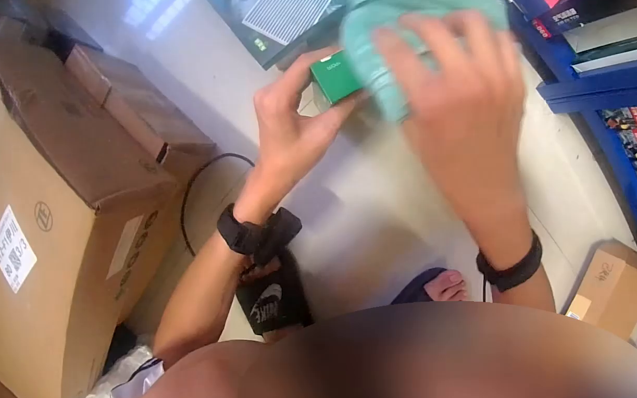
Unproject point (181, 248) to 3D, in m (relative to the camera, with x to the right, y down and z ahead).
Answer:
(-0.234, 0.082, 0.502)

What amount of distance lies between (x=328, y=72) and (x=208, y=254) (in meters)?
0.215

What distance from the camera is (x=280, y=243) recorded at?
1.236 ft

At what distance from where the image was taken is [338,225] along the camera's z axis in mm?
534

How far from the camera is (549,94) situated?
0.471 m

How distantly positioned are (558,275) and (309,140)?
62.4 cm

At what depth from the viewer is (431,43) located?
18.1 centimetres

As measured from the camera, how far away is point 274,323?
0.491 m

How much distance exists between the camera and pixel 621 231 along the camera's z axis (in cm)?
52.2

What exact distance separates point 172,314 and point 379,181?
14.94 inches

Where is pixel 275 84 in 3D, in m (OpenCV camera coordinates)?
(-0.039, -0.097, 0.263)

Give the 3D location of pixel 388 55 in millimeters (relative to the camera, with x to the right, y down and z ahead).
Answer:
(44, -99, 200)

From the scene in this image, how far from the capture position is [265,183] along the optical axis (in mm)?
310

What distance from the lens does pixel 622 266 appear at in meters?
0.435

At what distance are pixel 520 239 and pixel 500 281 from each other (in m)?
0.046

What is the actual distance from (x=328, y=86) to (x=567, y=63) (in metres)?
0.453

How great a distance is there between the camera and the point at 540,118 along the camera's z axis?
500 millimetres

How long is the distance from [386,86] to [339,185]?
33.6 centimetres
